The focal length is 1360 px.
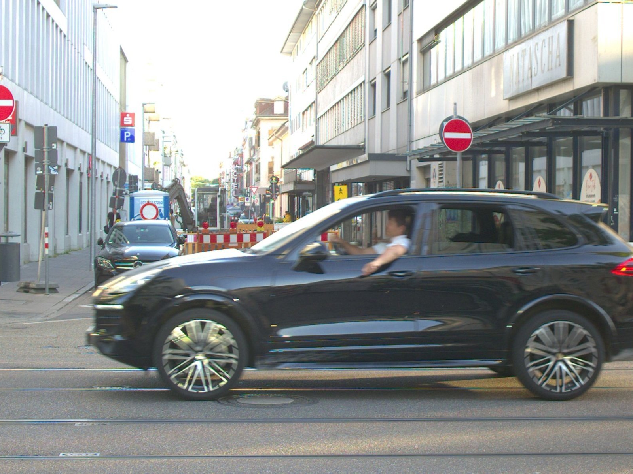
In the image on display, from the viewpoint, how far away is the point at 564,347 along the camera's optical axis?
1091cm

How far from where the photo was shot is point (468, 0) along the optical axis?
34.9 m

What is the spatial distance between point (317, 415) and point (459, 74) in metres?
26.4

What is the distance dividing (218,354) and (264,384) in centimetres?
45

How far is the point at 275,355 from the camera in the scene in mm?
11022

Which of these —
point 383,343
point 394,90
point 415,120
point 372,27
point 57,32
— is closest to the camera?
point 383,343

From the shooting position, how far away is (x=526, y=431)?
9.64 meters

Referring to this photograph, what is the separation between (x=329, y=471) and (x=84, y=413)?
2766mm

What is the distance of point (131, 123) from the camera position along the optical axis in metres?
76.3

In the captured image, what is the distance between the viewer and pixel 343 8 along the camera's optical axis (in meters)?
72.0

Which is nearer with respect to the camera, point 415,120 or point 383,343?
point 383,343

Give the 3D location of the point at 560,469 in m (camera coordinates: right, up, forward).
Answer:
(1.49, -1.41, 8.29)

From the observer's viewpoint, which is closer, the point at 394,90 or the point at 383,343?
the point at 383,343

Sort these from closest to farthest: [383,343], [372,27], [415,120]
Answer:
[383,343] < [415,120] < [372,27]

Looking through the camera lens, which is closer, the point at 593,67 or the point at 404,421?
the point at 404,421

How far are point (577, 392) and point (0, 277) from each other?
19.5m

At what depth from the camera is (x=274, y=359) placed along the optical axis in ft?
35.2

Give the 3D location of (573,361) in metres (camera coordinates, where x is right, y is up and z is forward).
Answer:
(2.09, -1.01, 11.05)

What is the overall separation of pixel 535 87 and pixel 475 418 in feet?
59.0

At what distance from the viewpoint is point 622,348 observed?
11.0 metres

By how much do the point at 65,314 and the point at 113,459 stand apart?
494 inches

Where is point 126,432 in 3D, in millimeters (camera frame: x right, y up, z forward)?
(-1318, -1350, 9411)

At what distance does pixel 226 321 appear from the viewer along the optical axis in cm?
1066
